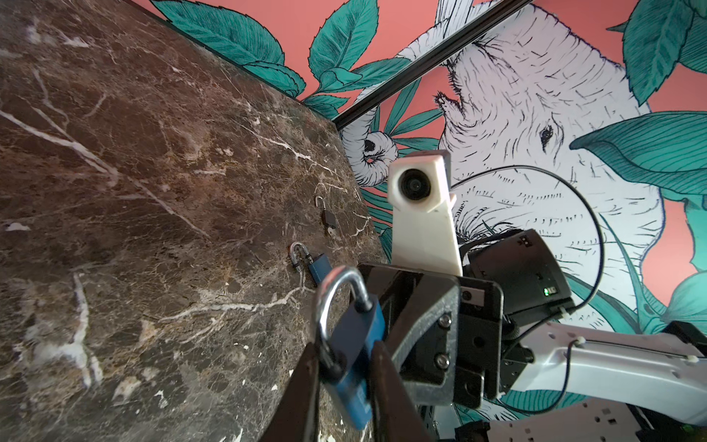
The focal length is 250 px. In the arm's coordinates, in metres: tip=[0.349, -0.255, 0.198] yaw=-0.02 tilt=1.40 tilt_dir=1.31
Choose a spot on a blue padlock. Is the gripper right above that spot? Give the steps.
Blue padlock: pixel (356, 391)
Going straight down, the gripper lands at: (344, 356)
Gap right in the image ≈ 0.006 m
Gap up in the image ≈ -0.010 m
Image right, in the arm's axes = (cos(yaw), sin(yaw)) = (cos(-0.02), sin(-0.02)) = (1.000, -0.020)
Image up, in the arm's axes = (-sin(yaw), cos(yaw)) = (0.020, 1.000)
Move = gap right · image right + gap up · image up = 0.006 · (1.000, -0.020) + (-0.010) · (0.020, 1.000) = (0.006, -0.010) m
Goal = tip + move = (0.349, -0.255) + (0.006, -0.010) = (0.355, -0.265) m
Distance to move = √(0.006² + (-0.010)²) = 0.012 m
Lined up (within 0.02 m)? 0.012 < 0.02, so yes
